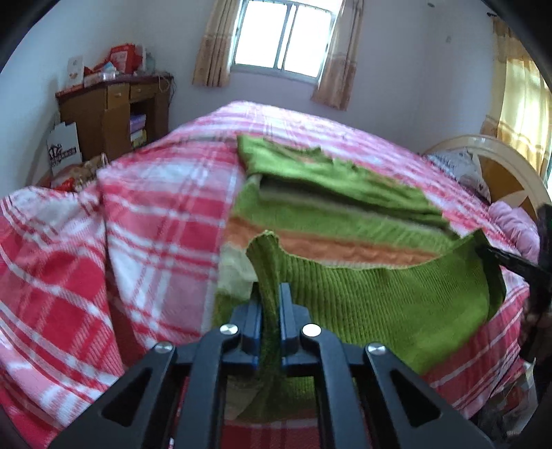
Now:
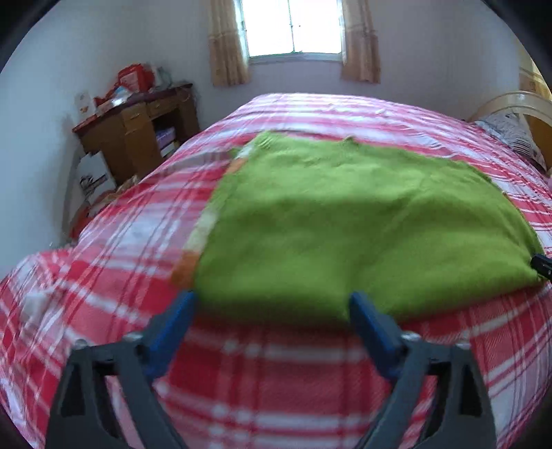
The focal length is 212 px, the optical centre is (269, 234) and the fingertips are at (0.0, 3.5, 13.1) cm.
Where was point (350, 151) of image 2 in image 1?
[319, 156]
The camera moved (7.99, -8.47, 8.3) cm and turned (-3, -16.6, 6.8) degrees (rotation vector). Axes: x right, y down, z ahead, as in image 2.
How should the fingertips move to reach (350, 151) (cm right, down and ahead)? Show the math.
In image 1: (319, 156)
Lens distortion: too large to triangulate
Depth by eye ≈ 28.6 cm
Right of the camera ≈ 12.2 cm
Down from the camera ≈ -12.6 cm
From the fingertips = (right, down, depth) - fingertips = (12.2, -12.6, 28.6) - (0.0, 3.5, 13.1) = (12.2, -16.1, 15.5) cm
Would closing now pinch that exact spot? no
